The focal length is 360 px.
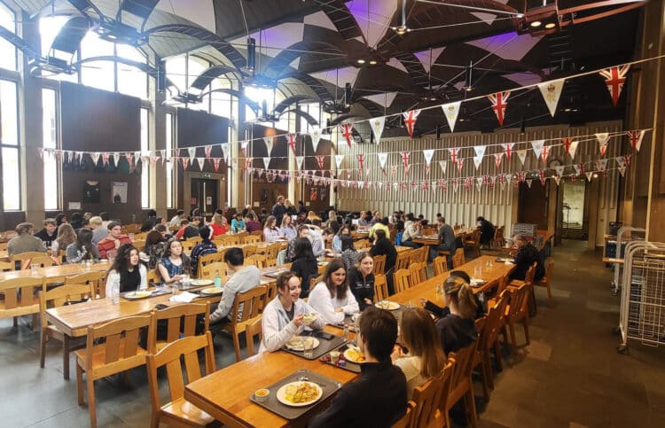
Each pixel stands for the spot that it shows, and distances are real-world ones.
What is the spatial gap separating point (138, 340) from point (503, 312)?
3795mm

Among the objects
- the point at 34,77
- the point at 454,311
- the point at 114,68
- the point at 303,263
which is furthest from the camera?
the point at 114,68

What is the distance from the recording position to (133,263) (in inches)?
163

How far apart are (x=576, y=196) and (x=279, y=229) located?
1456cm

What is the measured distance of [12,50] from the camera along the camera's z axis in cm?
1001

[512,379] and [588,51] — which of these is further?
[588,51]

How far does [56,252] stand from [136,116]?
795 cm

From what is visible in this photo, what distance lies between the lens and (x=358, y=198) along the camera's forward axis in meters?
21.0

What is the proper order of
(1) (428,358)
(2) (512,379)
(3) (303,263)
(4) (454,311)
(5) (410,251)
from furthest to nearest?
(5) (410,251) → (3) (303,263) → (2) (512,379) → (4) (454,311) → (1) (428,358)

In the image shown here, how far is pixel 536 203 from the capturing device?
16.1 metres

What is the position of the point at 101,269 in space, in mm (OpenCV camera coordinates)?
(-3284, 794, 5109)

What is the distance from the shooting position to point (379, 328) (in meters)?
1.84

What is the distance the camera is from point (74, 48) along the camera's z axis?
30.8ft

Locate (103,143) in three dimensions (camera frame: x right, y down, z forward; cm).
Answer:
(-757, -234, 1187)

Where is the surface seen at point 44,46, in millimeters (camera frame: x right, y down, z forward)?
(-8295, -4831, 10359)

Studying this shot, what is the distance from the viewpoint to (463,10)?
6934mm

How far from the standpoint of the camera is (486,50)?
33.9ft

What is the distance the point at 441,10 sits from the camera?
272 inches

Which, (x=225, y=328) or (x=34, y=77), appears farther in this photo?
(x=34, y=77)

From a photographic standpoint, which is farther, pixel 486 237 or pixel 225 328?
pixel 486 237

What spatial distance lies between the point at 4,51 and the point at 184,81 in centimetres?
529

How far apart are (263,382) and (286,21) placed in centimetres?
994

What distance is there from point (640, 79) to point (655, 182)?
5283 millimetres
